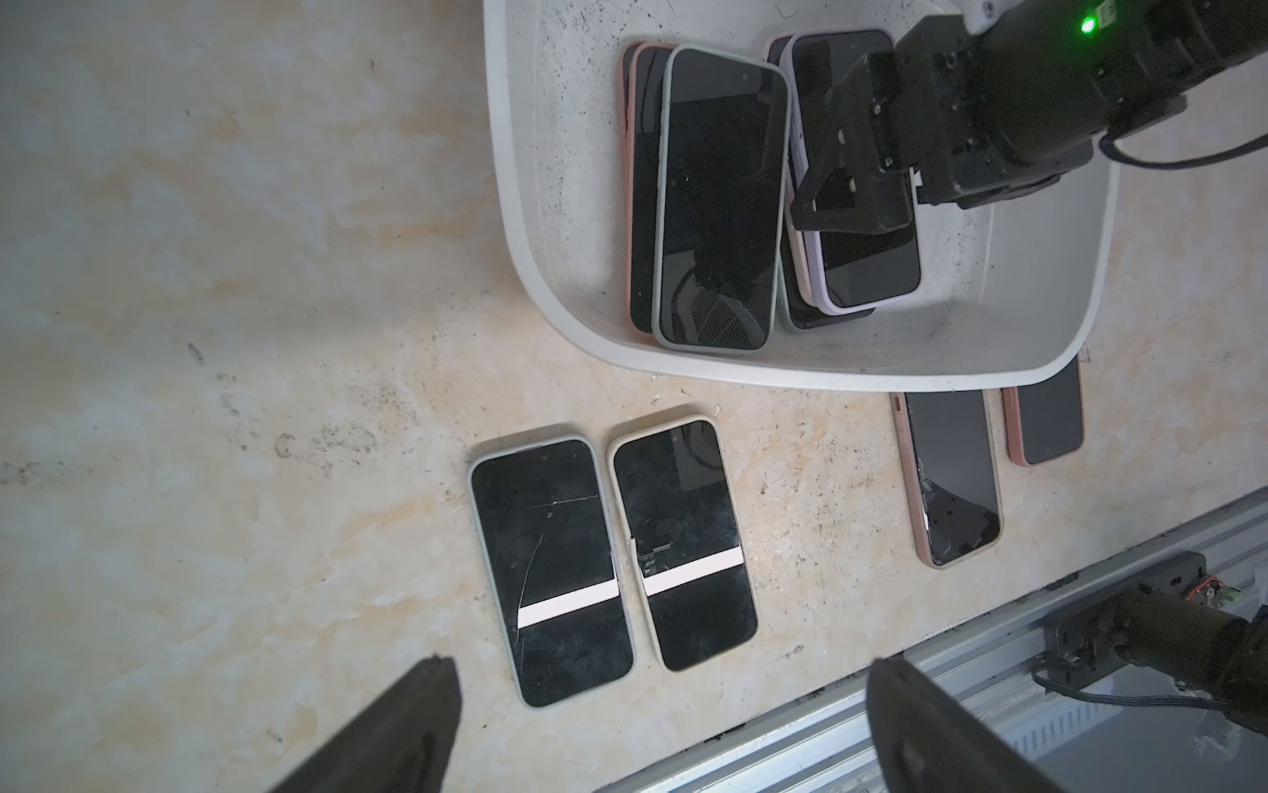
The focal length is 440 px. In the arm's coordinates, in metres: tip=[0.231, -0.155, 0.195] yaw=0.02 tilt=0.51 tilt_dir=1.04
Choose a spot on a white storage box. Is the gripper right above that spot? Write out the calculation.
White storage box: pixel (992, 323)
Going straight down, the gripper lands at: (564, 495)
Error right in the picture ≈ 0.295 m
Error up in the picture ≈ 0.101 m
Picture right, in the arm's axes = (cos(yaw), sin(yaw)) = (cos(0.02), sin(0.02)) = (1.000, 0.020)
Picture up, in the arm's axes = (-sin(yaw), cos(yaw)) = (-0.020, 1.000)
Move = error right × picture right + error up × picture up = 0.295 × (1.000, 0.020) + 0.101 × (-0.020, 1.000) = (0.293, 0.107) m
Goal = tip + move = (0.231, -0.155) + (0.293, 0.107) = (0.524, -0.048) m
Length of the move = √(0.293² + 0.107²) = 0.312 m
Lined up (within 0.02 m)? 0.312 ≥ 0.02, so no
